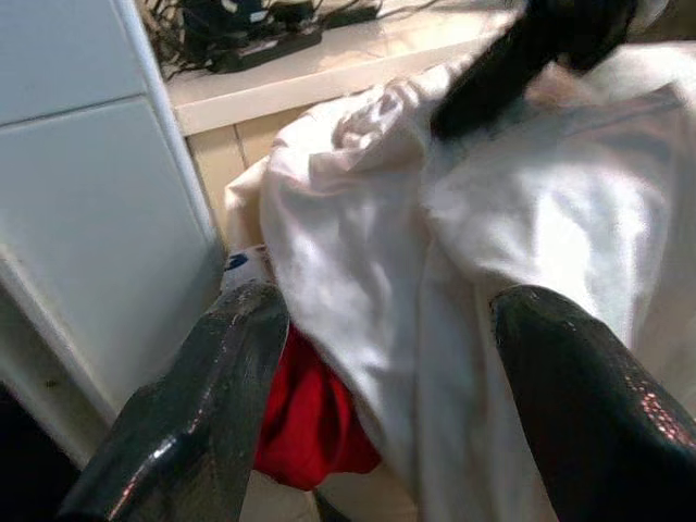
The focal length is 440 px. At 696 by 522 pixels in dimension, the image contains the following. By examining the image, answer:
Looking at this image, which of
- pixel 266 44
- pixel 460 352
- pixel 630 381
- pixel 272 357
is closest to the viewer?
pixel 630 381

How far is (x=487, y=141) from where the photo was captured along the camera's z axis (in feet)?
0.80

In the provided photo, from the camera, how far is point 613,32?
21.7 centimetres

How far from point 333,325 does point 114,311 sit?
21.0 centimetres

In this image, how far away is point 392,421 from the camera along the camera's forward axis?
232 millimetres

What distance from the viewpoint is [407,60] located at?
2.097 feet

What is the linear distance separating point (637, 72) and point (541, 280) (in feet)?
0.52

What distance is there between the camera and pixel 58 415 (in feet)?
1.27

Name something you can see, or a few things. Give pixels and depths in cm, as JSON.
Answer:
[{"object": "red cloth", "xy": [311, 420], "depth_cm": 23.7}]

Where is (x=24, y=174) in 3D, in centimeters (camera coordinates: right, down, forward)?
(-20.8, -5.7, 27.7)

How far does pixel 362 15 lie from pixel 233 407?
100.0 cm

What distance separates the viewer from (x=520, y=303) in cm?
9.0

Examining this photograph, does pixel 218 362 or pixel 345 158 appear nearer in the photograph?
pixel 218 362

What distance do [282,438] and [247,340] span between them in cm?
18.3

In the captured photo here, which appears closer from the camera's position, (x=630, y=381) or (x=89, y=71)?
(x=630, y=381)

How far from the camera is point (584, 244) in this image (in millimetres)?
192

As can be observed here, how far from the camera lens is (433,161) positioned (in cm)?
25.5

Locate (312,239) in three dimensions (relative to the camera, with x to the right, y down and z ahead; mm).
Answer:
(-25, -15, 283)
